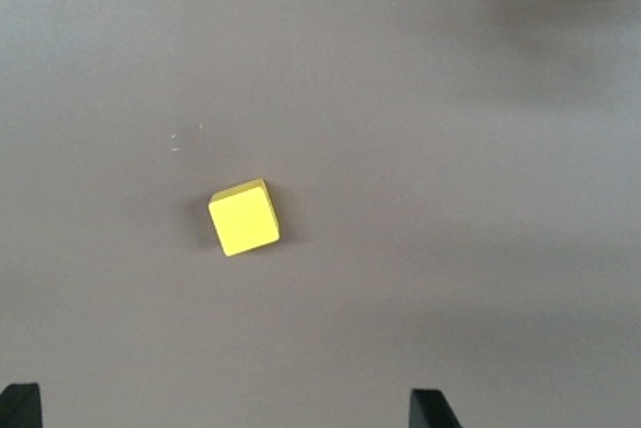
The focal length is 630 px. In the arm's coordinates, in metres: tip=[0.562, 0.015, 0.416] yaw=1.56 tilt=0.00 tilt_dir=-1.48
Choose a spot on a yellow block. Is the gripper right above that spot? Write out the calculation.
Yellow block: pixel (241, 209)
Spot straight below the gripper: (257, 195)
Gap right in the picture ≈ -0.013 m
Gap up in the picture ≈ -0.012 m
Picture right, in the arm's axes = (cos(yaw), sin(yaw)) = (cos(1.56), sin(1.56)) = (0.011, 1.000)
Picture up, in the arm's axes = (-sin(yaw), cos(yaw)) = (-1.000, 0.011)
Move = gap right × picture right + gap up × picture up = -0.013 × (0.011, 1.000) + (-0.012) × (-1.000, 0.011) = (0.012, -0.013) m
Target = tip + move = (0.562, 0.015) + (0.012, -0.013) = (0.574, 0.002) m
Distance to move = √(0.012² + (-0.013)²) = 0.018 m
Lined up (within 0.02 m)? 0.018 < 0.02, so yes
